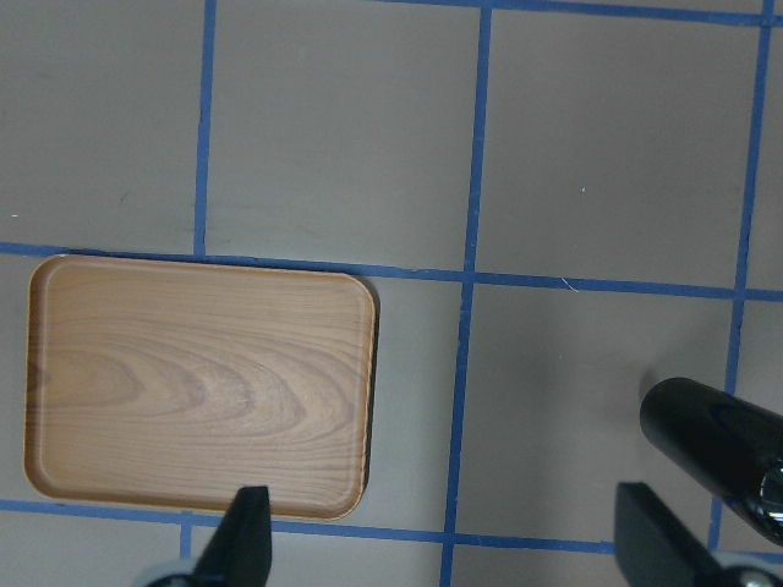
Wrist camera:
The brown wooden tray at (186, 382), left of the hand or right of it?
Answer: Left.
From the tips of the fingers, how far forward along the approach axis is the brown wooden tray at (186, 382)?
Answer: About 0.35 m.
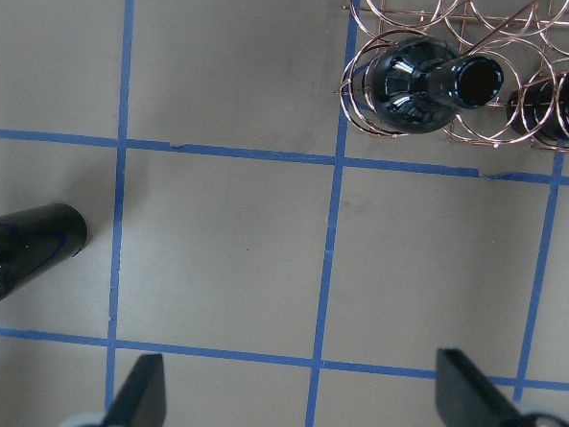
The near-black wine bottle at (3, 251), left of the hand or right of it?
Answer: Left.
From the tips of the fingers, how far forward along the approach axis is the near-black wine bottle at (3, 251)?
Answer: About 0.21 m.
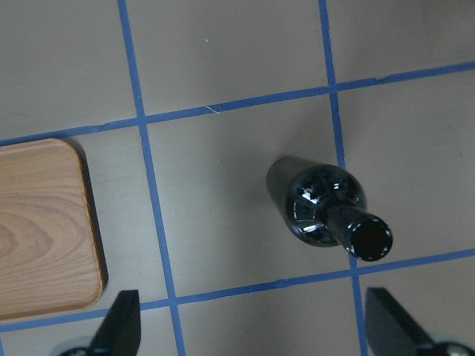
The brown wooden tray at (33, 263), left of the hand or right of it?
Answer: Left.
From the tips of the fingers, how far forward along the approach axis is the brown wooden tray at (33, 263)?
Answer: About 0.31 m.
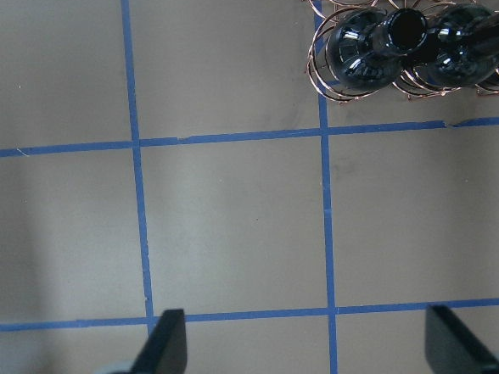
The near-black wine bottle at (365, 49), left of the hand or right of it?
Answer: Right.
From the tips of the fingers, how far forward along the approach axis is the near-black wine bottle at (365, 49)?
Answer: About 0.17 m.
